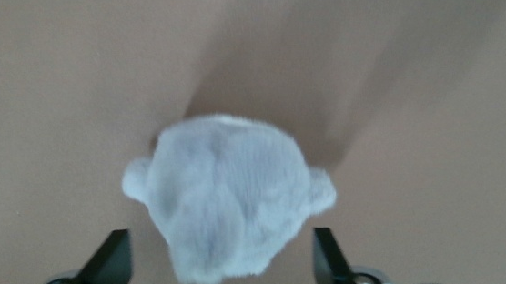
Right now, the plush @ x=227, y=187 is 2.5 centimeters from the gripper tips.
